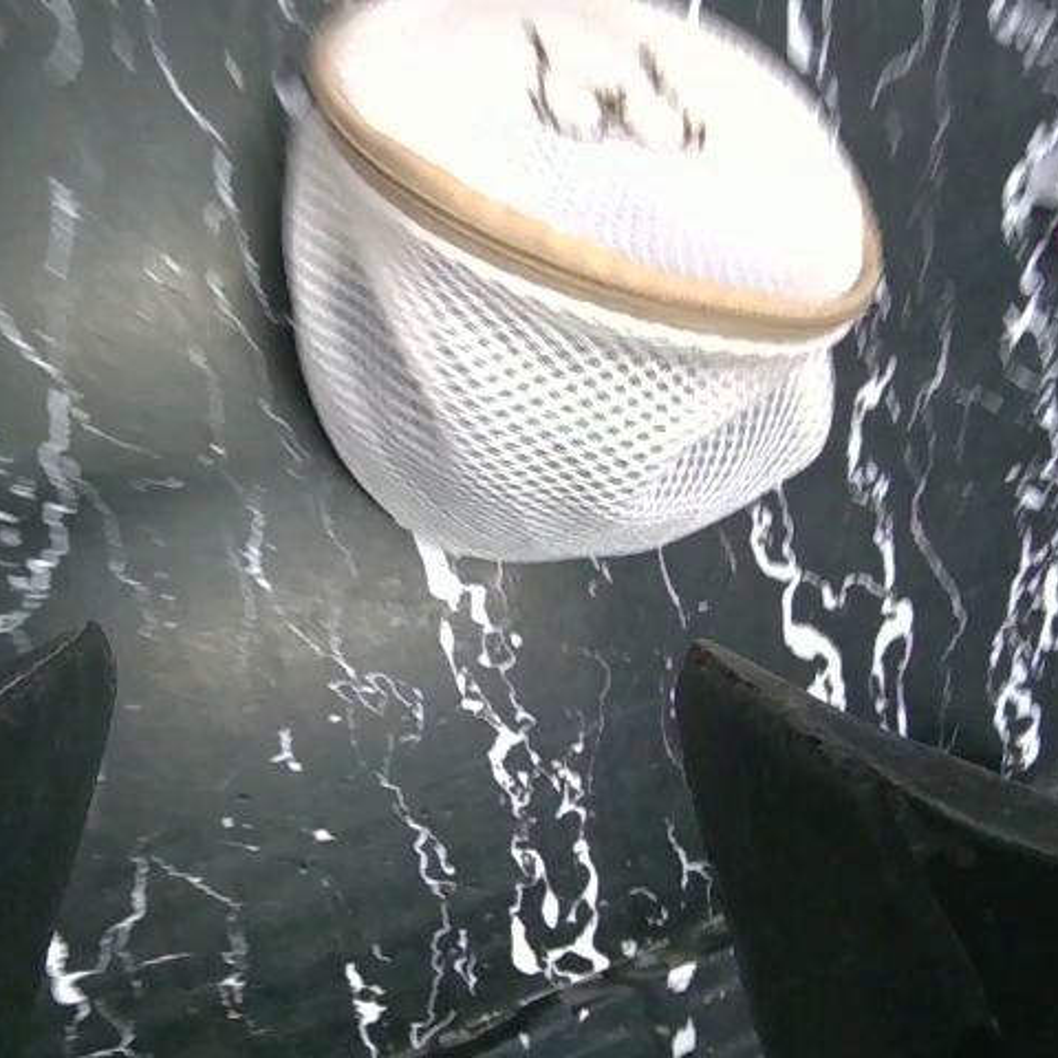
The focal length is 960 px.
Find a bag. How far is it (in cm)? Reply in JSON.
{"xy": [545, 375], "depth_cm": 22.2}
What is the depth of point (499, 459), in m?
0.24
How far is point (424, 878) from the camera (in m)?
0.35
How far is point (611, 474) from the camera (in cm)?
24.0
